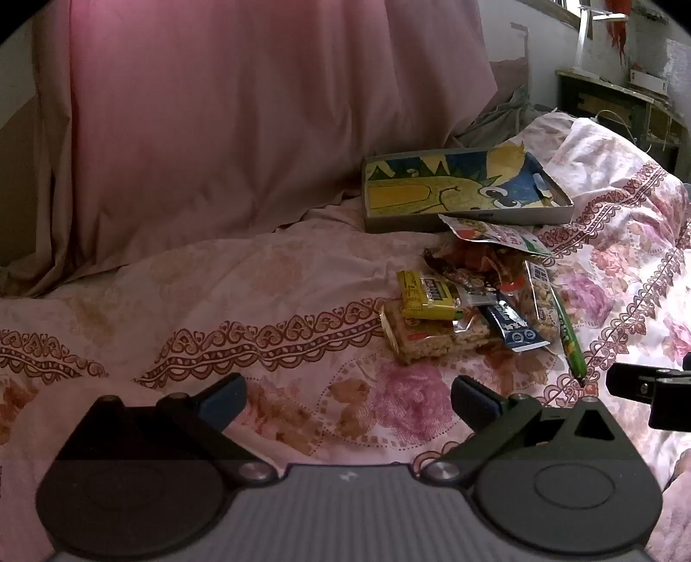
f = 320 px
**Question:** What depth does the camera see the spot at pixel column 207, row 448 at?
**Answer:** The camera is 2.7 in from the spot at pixel column 207, row 448.

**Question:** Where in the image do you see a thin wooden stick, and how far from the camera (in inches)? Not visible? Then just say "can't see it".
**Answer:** can't see it

**Question:** If you measured straight from the spot at pixel column 127, row 189 to the yellow packet at column 426, row 296 with a ruler, what would you get? Not visible? Then just say "can't see it".
**Answer:** Around 20.1 in, point to point.

**Question:** Any dark blue sachet in view? Yes or no?
**Answer:** Yes.

